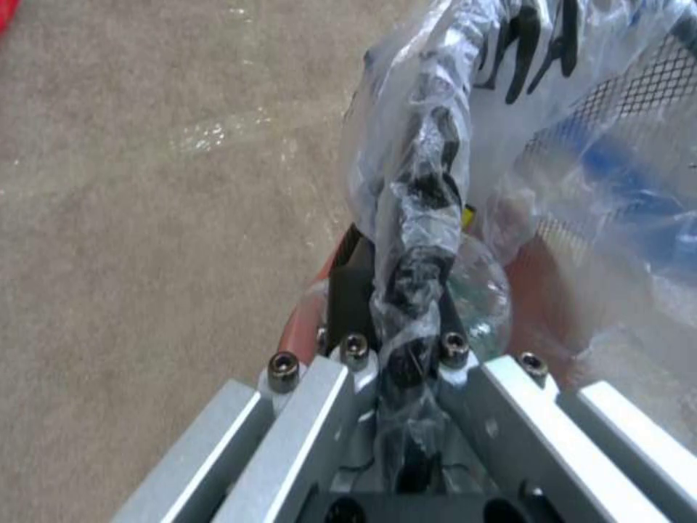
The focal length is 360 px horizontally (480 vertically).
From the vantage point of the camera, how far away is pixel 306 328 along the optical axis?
11.9 centimetres

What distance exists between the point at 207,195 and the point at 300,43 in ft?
0.972

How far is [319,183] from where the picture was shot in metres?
0.570

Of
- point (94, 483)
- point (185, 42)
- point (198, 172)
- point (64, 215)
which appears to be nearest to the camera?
point (94, 483)

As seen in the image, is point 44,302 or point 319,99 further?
point 319,99

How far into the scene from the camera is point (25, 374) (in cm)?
36.8

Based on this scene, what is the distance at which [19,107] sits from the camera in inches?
17.57

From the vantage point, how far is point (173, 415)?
402mm

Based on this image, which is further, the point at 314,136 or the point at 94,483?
the point at 314,136

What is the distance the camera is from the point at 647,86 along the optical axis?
14.8cm

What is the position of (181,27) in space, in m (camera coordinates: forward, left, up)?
(0.569, 0.272, 0.279)

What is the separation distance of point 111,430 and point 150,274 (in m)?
0.138

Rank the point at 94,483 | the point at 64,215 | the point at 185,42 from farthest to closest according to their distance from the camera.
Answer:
the point at 185,42
the point at 64,215
the point at 94,483

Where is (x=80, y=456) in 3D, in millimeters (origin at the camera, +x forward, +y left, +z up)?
(363, 276, -150)

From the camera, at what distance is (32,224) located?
16.18 inches

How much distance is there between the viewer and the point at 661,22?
0.411 ft

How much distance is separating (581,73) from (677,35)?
0.182 feet

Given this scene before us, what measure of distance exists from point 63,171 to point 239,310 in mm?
253

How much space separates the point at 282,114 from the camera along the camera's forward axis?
587 mm

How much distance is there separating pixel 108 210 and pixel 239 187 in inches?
6.44

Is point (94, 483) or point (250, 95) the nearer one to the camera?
point (94, 483)

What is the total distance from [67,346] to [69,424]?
63 mm

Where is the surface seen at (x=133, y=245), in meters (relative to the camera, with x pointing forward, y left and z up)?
(0.443, 0.271, 0.014)
